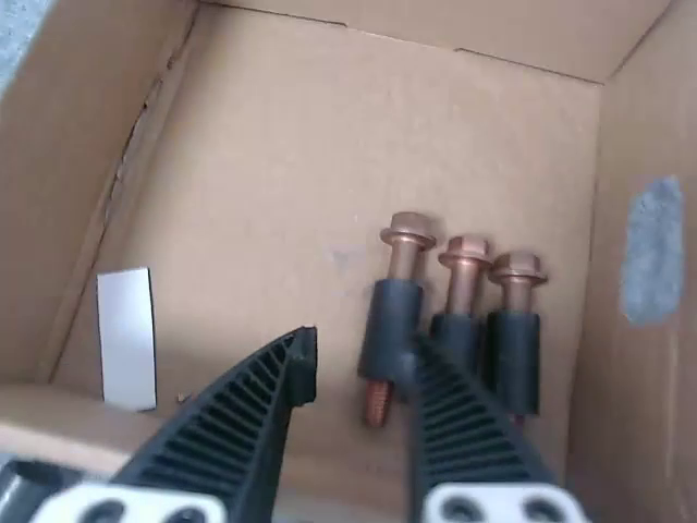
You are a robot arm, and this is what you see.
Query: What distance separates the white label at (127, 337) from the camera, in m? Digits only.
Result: 0.176
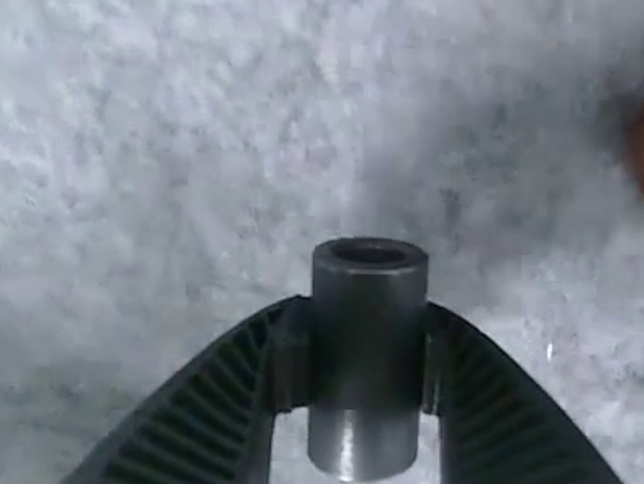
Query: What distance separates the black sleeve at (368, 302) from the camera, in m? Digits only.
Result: 0.110
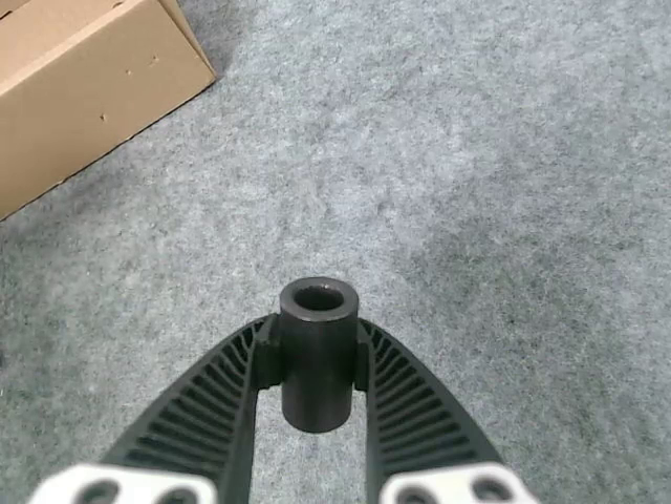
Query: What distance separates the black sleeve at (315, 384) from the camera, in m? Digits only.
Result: 0.121
